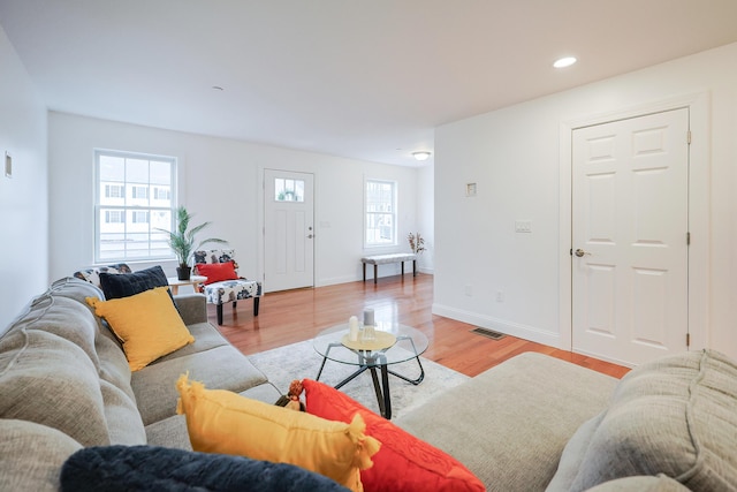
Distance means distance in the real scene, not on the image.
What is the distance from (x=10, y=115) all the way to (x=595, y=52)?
165 inches

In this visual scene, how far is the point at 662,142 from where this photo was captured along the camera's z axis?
8.52 ft

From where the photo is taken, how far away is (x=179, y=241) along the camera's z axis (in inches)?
156

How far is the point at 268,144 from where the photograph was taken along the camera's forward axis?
17.6ft

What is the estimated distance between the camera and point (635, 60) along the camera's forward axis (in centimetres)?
255

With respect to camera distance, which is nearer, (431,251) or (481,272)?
(481,272)

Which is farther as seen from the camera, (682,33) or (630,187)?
(630,187)

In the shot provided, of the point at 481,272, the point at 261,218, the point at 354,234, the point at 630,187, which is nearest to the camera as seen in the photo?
the point at 630,187

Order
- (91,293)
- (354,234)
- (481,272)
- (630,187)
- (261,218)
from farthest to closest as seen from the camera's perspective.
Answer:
(354,234) → (261,218) → (481,272) → (630,187) → (91,293)

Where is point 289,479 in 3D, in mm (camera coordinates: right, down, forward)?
(-103, 305, 439)

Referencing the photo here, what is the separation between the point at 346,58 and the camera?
256 centimetres

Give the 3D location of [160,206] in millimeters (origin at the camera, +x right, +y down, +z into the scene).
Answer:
(-2843, -535, 4602)

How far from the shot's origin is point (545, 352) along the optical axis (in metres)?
3.12

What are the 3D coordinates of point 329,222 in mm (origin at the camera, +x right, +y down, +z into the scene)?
(-724, -432, 6312)

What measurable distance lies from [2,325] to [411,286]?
16.9ft

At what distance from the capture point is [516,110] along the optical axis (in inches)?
136

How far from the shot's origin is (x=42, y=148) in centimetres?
345

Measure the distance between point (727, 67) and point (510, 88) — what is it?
1.41 meters

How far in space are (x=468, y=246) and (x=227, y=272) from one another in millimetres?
3057

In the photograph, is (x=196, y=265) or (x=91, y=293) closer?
(x=91, y=293)

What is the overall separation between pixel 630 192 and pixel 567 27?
145 centimetres

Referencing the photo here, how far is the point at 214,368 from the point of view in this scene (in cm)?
170

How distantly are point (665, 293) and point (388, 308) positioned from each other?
292 cm
